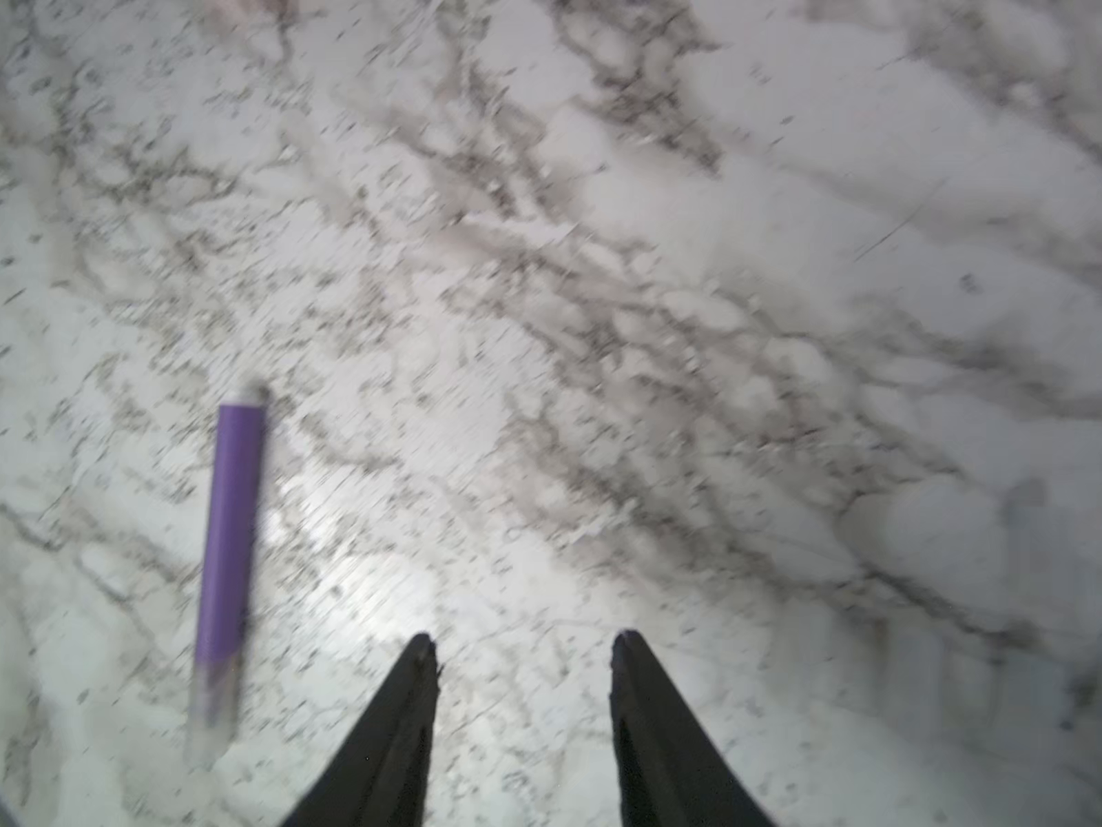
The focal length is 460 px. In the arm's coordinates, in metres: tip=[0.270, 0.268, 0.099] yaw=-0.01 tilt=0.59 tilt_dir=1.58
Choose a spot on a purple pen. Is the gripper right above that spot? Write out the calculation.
Purple pen: at (231, 526)
Going straight down, the gripper lands at: (534, 566)
Error right in the picture ~ -0.119 m
Error up in the picture ~ 0.014 m
Picture right, in the arm's axes = (cos(yaw), sin(yaw)) = (cos(-0.01), sin(-0.01)) = (1.000, -0.010)
Picture up, in the arm's axes = (-sin(yaw), cos(yaw)) = (0.010, 1.000)
Move = error right * picture right + error up * picture up = -0.119 * (1.000, -0.010) + 0.014 * (0.010, 1.000) = (-0.119, 0.015) m
New position = tip + move = (0.270, 0.268) + (-0.119, 0.015) = (0.151, 0.283) m
Distance to move = sqrt((-0.119)**2 + 0.015**2) = 0.120 m
Lined up (within 0.02 m)? 0.120 >= 0.02, so no
